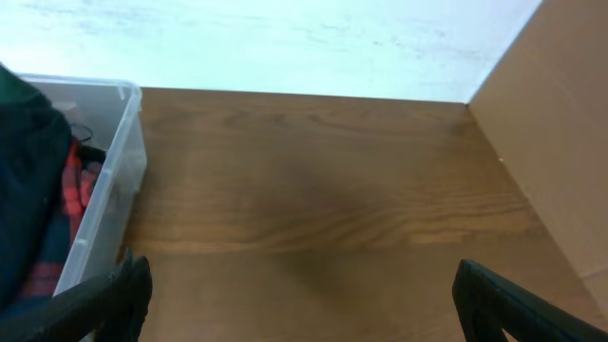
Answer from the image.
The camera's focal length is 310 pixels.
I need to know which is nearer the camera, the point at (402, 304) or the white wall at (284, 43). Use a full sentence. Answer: Out of the point at (402, 304) and the white wall at (284, 43), closest to the camera is the point at (402, 304).
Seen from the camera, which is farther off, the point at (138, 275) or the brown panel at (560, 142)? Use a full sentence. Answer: Of the point at (138, 275) and the brown panel at (560, 142), the one sitting further away is the brown panel at (560, 142).
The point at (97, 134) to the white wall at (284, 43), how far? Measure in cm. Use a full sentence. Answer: Measured in 3D, the distance from the point at (97, 134) to the white wall at (284, 43) is 35 centimeters.
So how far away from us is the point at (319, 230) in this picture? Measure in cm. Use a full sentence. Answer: From the lens, the point at (319, 230) is about 47 centimeters away.
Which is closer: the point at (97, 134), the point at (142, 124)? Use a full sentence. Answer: The point at (97, 134) and the point at (142, 124) differ in depth, and the closer of them is the point at (97, 134).
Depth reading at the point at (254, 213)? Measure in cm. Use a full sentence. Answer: In this image, the depth of the point at (254, 213) is roughly 47 centimeters.
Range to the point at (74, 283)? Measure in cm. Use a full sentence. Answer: Along the camera's viewing axis, the point at (74, 283) is 26 centimeters out.
